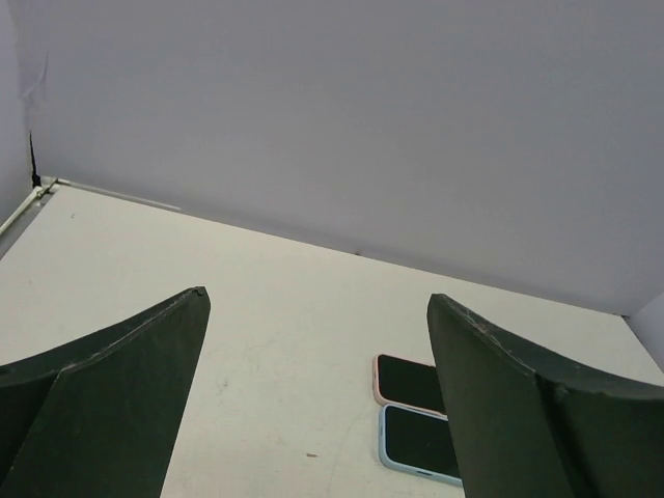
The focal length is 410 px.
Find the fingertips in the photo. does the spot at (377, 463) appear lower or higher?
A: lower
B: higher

A

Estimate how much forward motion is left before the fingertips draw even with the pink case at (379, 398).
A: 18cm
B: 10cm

B

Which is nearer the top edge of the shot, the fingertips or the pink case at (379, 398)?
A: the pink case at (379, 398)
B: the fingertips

B

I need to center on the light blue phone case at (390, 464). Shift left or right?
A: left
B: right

B

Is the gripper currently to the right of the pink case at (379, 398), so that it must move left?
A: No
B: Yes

A

